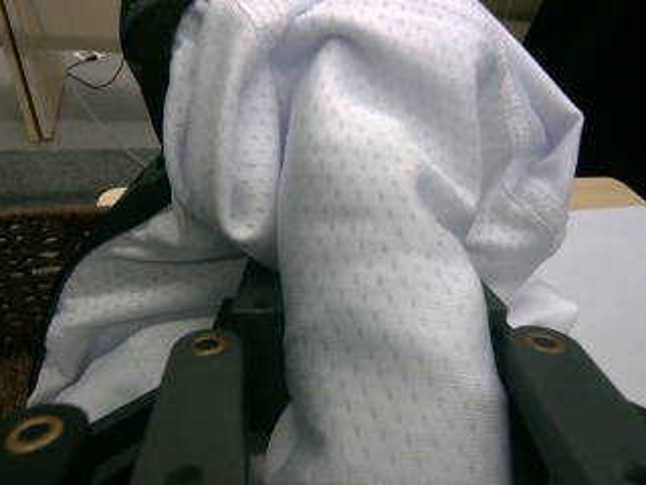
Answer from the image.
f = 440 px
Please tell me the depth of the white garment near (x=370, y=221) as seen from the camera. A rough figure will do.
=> 72 mm
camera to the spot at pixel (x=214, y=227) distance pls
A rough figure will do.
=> 86 mm
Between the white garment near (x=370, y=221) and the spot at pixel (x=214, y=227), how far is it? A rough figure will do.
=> 32 mm
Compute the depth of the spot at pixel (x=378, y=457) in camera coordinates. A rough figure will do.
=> 64 mm
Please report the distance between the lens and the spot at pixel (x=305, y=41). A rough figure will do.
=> 80 mm
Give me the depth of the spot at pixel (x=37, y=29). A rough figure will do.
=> 1419 mm
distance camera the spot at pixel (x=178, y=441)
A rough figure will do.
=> 55 mm
